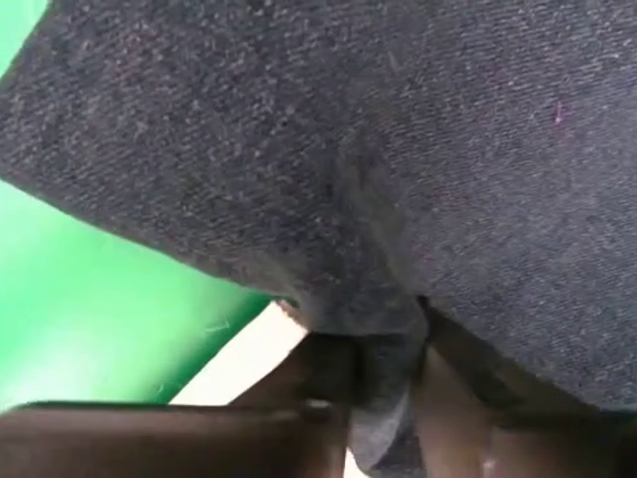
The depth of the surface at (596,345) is 5.4 inches.
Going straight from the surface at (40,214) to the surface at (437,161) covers 4.2 inches.
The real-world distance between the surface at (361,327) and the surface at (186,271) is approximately 2.3 inches.
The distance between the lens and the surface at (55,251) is 4.6 inches.
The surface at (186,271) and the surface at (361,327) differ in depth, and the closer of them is the surface at (361,327).
